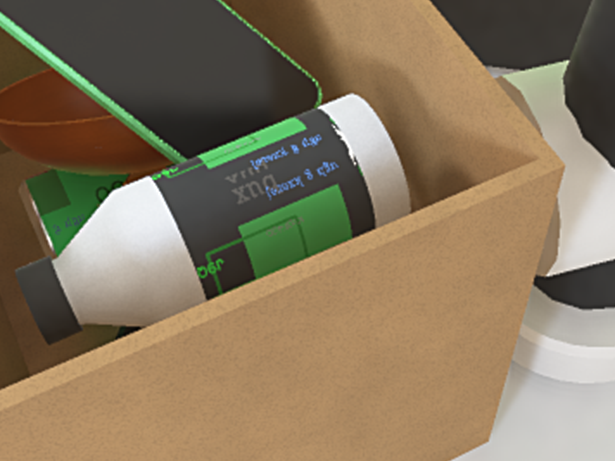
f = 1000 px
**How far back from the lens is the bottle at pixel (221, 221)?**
0.352 metres.

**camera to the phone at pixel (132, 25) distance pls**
0.407 metres.

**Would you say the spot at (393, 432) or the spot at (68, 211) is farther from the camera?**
The spot at (68, 211).

